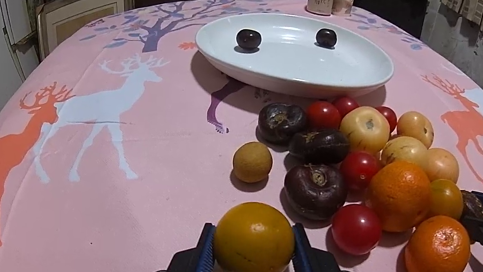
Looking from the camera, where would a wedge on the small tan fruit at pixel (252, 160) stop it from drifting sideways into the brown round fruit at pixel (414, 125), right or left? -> right
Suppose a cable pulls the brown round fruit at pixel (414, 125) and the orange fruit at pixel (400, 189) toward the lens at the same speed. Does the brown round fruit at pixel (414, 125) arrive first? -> no
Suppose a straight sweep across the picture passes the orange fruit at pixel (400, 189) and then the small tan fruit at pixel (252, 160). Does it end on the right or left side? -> left
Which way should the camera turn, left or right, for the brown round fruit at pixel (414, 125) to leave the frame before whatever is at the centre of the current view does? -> left
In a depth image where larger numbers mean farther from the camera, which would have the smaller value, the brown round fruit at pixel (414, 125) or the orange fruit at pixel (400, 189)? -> the orange fruit
